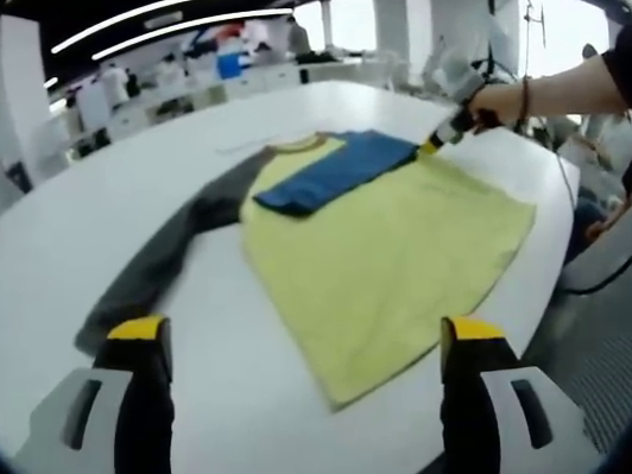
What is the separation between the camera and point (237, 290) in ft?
0.76

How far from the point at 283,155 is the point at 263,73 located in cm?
218.6

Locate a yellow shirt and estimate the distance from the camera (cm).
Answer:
(391, 256), 25.1 cm

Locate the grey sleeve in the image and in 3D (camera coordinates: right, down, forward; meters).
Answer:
[164, 256], at (-0.180, 0.026, 0.262)

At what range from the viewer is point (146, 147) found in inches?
23.91

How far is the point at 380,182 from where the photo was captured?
35.6 centimetres

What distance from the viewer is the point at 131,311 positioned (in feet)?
0.67

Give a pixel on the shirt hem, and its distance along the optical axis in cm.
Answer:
(379,379), 16.2 cm

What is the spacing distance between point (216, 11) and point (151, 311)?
6.93 meters

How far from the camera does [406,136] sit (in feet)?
1.62

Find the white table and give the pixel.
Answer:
(45, 220)

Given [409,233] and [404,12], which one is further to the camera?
[404,12]

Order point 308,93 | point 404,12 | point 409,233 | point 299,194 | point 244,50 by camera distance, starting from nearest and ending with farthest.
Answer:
point 409,233
point 299,194
point 308,93
point 404,12
point 244,50

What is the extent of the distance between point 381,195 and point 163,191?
0.37 m

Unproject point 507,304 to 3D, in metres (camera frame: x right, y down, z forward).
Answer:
(0.187, 0.071, 0.188)

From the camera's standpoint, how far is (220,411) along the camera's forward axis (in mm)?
144

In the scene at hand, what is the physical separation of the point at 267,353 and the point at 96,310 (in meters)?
0.21

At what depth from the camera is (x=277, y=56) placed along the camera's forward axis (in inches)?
143.95

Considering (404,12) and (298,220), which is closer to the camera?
(298,220)

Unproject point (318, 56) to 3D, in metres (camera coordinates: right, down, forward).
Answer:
(0.058, -2.049, 2.349)

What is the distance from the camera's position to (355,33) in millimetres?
4068
